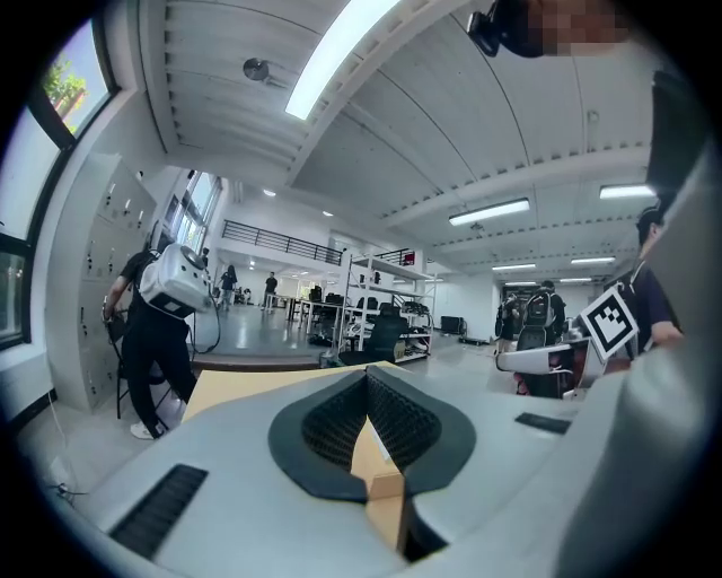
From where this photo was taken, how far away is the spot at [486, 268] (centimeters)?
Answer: About 449.3 cm from the camera.
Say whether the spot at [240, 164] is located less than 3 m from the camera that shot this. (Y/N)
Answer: Y
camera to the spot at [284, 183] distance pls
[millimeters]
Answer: It's 2043 mm away.
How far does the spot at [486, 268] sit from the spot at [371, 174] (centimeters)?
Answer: Around 448.7 cm.
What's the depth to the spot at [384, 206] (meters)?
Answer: Roughly 2.736 m.
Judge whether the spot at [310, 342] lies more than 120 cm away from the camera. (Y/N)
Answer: Y
